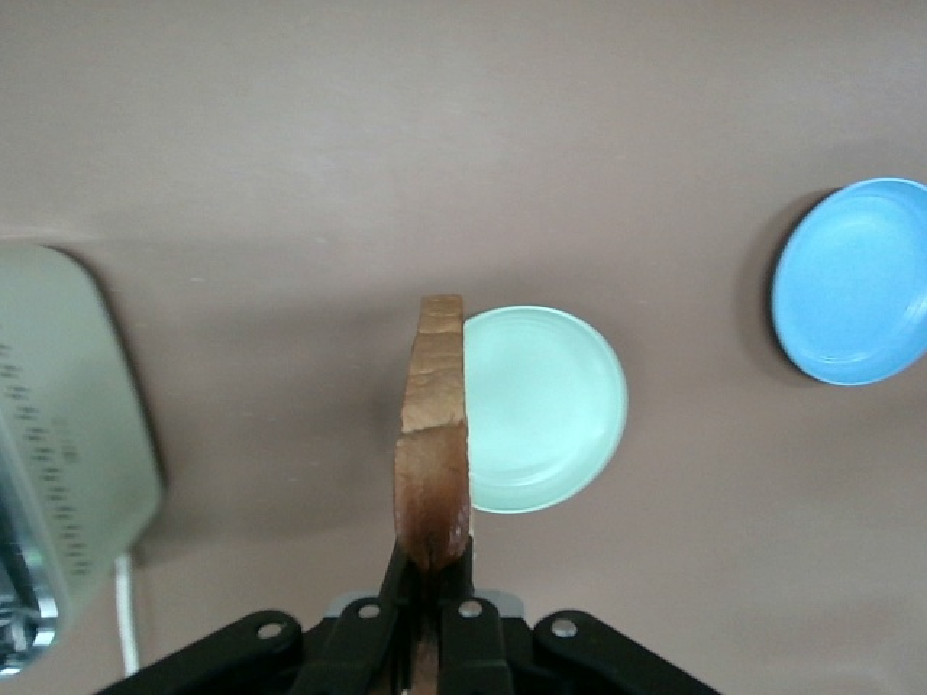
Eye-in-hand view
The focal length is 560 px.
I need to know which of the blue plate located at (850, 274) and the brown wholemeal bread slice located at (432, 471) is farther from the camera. the blue plate
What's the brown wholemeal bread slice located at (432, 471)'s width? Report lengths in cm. roughly 1.5 centimetres
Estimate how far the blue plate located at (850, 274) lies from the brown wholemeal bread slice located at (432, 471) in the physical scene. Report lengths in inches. roughly 22.5 inches
